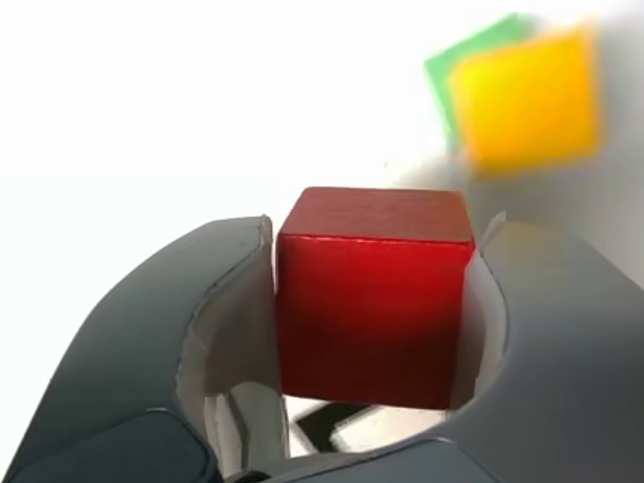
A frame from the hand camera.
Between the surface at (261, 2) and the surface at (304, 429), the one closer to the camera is the surface at (261, 2).
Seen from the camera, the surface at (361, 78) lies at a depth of 28 cm.
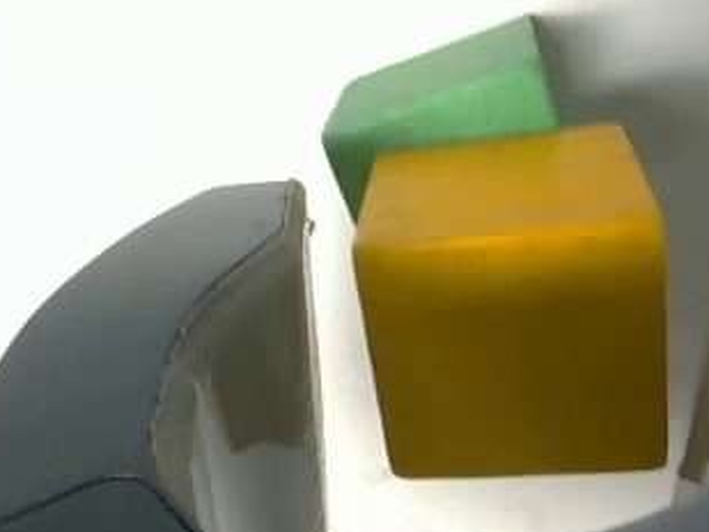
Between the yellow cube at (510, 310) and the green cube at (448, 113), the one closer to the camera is the yellow cube.
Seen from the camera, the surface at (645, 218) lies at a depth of 11 cm.
